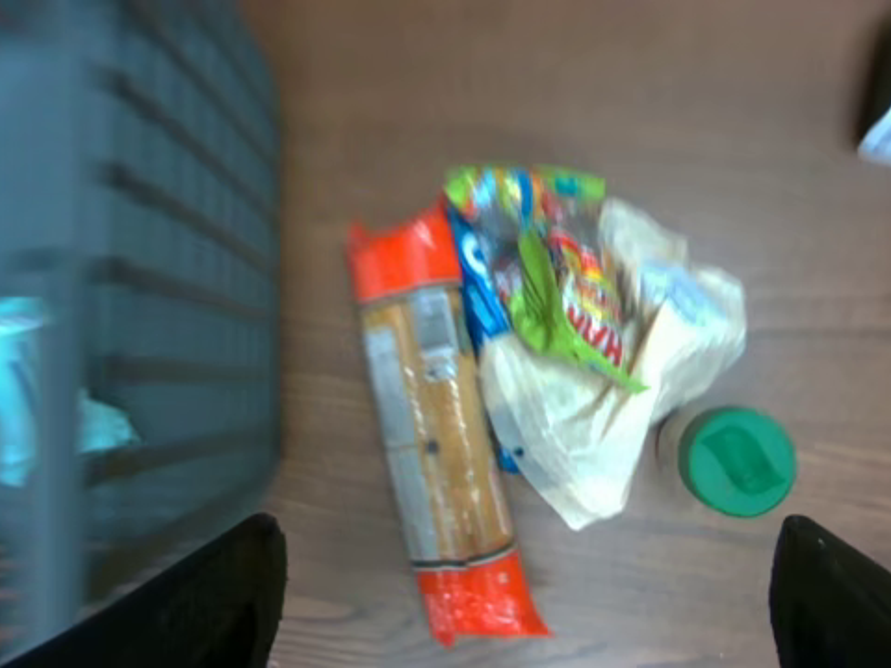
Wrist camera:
Prompt: Quick one: lateral offset from the jaws to the grey basket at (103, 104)? Tell me briefly.
Response: Approximately 15.0 cm left.

Prompt: To aim straight at the grey basket, how far up or down in the tool frame should the gripper travel? Tell me briefly.
Response: 5.2 cm up relative to the gripper axis.

